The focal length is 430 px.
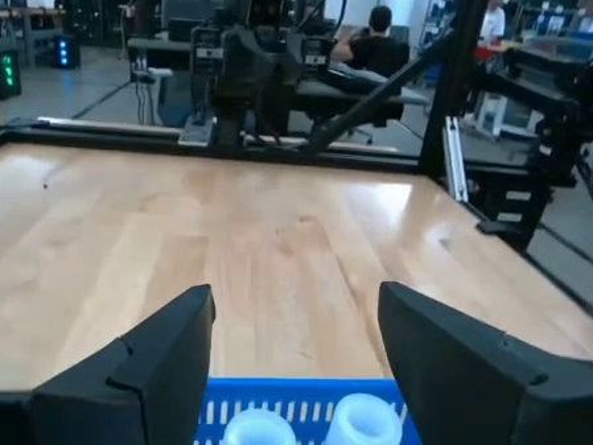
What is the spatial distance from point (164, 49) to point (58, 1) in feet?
16.00

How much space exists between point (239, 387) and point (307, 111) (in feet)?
3.31

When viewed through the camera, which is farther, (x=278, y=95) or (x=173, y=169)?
(x=278, y=95)

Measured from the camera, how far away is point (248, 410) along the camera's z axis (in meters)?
0.22

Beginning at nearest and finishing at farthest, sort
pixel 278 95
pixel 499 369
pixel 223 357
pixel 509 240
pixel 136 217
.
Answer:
pixel 499 369
pixel 223 357
pixel 136 217
pixel 509 240
pixel 278 95

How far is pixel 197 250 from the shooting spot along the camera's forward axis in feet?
1.44

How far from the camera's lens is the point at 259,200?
58.3cm

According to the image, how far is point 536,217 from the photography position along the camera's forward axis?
83.9 centimetres

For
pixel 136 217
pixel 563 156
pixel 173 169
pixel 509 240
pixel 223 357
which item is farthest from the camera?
pixel 563 156

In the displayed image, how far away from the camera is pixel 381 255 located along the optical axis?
487 millimetres

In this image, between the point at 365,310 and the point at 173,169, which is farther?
the point at 173,169

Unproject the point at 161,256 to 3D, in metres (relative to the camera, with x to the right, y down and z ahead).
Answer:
(-0.135, 0.035, 0.419)

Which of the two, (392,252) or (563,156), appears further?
(563,156)

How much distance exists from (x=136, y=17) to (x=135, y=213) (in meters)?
0.79

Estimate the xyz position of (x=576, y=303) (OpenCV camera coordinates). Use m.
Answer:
(0.277, 0.080, 0.450)

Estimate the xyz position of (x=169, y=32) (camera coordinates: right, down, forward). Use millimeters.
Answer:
(-322, -482, 1054)

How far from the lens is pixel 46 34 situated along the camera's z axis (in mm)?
4823

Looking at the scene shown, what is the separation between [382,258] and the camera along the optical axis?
0.48m

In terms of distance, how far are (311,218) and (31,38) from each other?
559.8 centimetres

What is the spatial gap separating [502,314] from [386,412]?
250 mm

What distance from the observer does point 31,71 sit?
16.637ft

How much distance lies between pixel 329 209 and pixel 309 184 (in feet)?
0.30

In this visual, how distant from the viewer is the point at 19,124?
27.10 inches
